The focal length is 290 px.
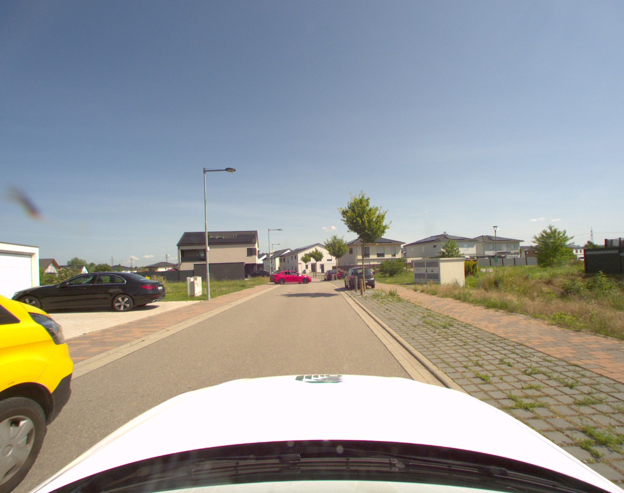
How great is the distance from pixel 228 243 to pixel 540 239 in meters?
44.8

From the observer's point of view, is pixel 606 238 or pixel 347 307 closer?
pixel 347 307

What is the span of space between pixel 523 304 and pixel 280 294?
37.9 feet

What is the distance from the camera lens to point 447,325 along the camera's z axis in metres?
6.53

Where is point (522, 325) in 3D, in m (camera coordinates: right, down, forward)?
(4.56, 1.70, 6.06)

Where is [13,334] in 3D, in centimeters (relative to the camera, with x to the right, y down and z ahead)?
(-214, 62, 203)

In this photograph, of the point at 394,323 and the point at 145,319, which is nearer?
the point at 394,323

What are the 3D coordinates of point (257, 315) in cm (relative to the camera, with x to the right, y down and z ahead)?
(-183, 224, 928)

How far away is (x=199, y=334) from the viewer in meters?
6.55

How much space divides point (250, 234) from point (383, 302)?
155 ft

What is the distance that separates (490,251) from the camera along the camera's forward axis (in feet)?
209

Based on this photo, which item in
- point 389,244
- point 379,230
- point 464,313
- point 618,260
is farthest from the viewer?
point 389,244

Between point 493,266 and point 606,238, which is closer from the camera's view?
point 606,238

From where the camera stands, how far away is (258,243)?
60371mm

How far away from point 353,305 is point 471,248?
57.3 metres

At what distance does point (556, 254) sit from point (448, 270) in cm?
1814

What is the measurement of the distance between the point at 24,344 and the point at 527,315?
9017 mm

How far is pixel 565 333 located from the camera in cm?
525

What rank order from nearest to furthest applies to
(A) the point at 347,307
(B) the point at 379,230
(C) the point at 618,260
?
1. (A) the point at 347,307
2. (B) the point at 379,230
3. (C) the point at 618,260

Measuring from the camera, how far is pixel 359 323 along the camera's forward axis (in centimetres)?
754

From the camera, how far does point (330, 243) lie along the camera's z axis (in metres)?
35.4

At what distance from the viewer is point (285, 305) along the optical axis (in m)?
11.6

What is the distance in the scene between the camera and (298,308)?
10761mm
